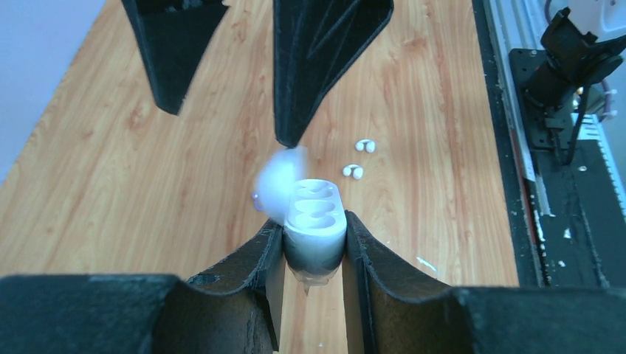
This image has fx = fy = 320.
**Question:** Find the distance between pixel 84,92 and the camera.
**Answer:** Along the camera's viewing axis, pixel 84,92 is 517 mm out.

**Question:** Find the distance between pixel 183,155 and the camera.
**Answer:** Along the camera's viewing axis, pixel 183,155 is 467 mm out.

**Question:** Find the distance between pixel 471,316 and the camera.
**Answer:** Along the camera's viewing axis, pixel 471,316 is 33 mm out.

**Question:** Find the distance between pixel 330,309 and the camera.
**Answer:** Along the camera's viewing axis, pixel 330,309 is 379 mm out.

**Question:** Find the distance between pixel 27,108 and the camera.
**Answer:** Along the camera's viewing axis, pixel 27,108 is 475 mm out.

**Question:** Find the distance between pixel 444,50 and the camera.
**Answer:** Along the camera's viewing axis, pixel 444,50 is 558 mm out.

